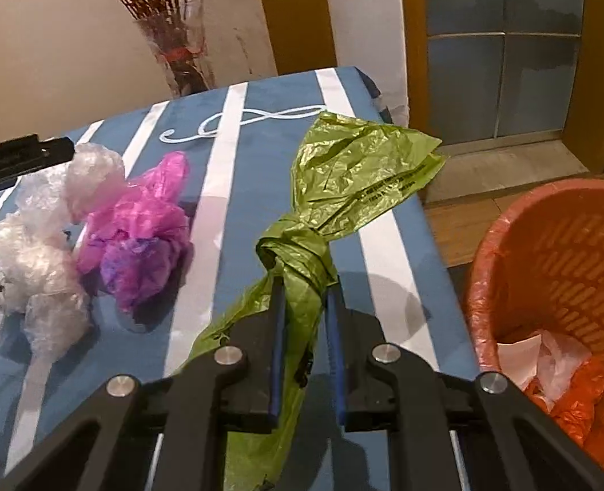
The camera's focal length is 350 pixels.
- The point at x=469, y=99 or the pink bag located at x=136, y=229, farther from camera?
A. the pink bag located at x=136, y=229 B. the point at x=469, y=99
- B.
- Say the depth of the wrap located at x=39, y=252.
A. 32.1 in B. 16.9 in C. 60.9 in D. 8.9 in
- D.
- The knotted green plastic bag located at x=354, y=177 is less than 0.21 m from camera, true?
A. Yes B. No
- A.
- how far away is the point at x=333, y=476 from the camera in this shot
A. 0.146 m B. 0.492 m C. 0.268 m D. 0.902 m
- A.
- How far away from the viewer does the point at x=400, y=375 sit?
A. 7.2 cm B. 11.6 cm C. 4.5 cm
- A.
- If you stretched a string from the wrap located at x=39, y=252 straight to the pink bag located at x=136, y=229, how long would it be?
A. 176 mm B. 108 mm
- B.
